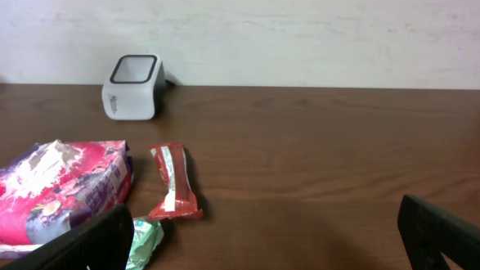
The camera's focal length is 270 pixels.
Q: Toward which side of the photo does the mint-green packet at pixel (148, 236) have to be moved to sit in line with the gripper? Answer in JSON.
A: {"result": "right"}
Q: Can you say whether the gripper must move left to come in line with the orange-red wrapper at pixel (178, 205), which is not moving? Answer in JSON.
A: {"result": true}
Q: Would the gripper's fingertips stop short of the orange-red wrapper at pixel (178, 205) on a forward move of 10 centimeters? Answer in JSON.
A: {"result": true}
